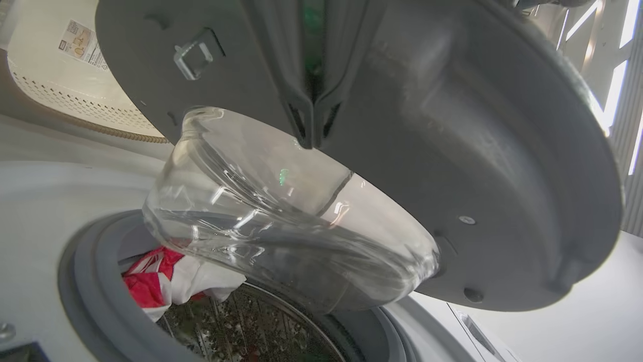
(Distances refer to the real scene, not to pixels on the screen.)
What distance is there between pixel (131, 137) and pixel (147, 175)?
7.7 cm
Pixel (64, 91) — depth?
39.3 cm
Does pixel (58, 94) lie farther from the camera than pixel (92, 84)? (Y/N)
N
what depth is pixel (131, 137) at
41.9 cm
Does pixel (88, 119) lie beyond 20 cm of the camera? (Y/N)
Y
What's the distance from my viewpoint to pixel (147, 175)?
40.7 cm
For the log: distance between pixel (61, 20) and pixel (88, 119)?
17.4 cm
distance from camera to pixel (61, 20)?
36.5 cm
